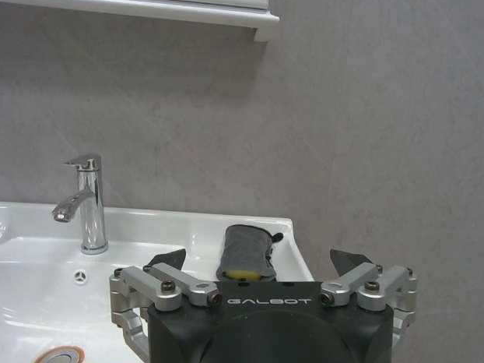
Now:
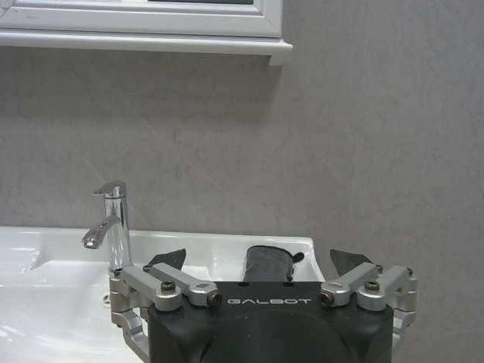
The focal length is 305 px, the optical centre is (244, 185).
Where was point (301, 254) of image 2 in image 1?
[280, 234]
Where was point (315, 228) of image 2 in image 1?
[295, 209]
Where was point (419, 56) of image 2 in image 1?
[404, 40]
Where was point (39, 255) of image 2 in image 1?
[5, 230]
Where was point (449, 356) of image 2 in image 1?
[416, 335]
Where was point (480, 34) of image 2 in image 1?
[463, 22]
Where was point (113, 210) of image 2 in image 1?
[87, 184]
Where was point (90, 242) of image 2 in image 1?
[61, 215]
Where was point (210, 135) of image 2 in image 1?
[191, 110]
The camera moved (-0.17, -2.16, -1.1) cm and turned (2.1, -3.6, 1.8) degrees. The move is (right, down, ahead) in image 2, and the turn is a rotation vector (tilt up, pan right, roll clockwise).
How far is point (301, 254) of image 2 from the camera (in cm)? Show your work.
Same point in image 1: (280, 234)
Lens distortion: small
With the camera's turn undone = (280, 234) rotated by (-2.1, 3.6, -1.8) degrees = (302, 245)
Disparity in y = 245 − 254 = -9 px, too small to triangulate
Depth by eye ≈ 64.6 cm
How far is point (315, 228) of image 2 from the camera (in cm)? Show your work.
Same point in image 1: (295, 209)
Lens distortion: small
With the camera's turn undone = (295, 209) rotated by (-2.1, 3.6, -1.8) degrees = (316, 219)
Disparity in y = 219 − 228 = -9 px, too small to triangulate
Depth by eye ≈ 69.2 cm
